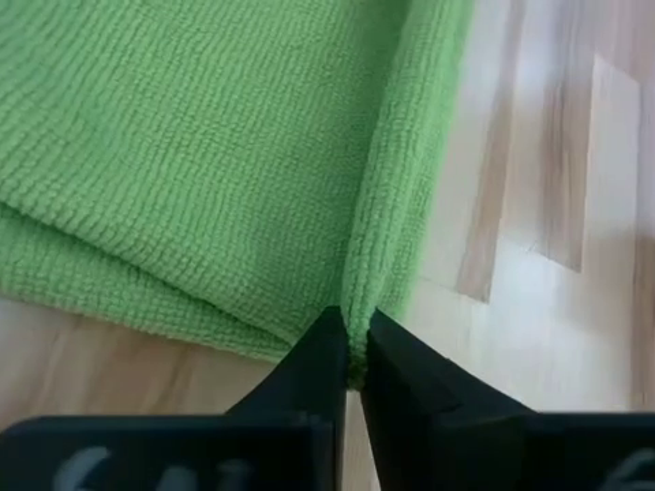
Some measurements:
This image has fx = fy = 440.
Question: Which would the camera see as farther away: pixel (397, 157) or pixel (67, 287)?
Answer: pixel (397, 157)

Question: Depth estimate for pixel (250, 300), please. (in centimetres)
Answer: 10.9 centimeters

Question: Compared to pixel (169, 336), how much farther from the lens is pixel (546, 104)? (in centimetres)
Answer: 8.4 centimeters

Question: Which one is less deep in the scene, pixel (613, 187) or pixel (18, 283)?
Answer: pixel (18, 283)

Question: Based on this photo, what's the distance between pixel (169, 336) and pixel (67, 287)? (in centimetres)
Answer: 2.5 centimeters

